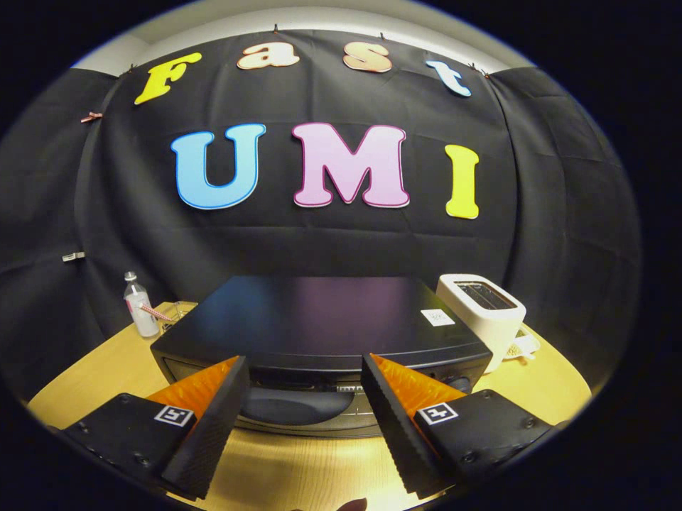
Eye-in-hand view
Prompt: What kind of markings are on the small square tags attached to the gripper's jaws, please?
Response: Black and white marker patterns

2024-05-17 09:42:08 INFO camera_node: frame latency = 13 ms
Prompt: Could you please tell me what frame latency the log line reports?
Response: The log line reports a frame latency of 13 ms.

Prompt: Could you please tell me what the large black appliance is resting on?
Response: The large black appliance is resting on a light wooden table.

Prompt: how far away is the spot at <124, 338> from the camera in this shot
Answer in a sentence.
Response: The spot at <124, 338> sits 35.5 centimetres from the camera.

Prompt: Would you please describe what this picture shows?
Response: A wide-angle view over two gripper jaws shows a black appliance, a white appliance and a bottle on a wooden table, with colourful letters spelling "Fast UMI" on a black curtain behind.

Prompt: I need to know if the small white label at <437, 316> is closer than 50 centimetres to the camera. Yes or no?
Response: Yes

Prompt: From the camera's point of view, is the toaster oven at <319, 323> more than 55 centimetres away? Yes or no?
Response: No

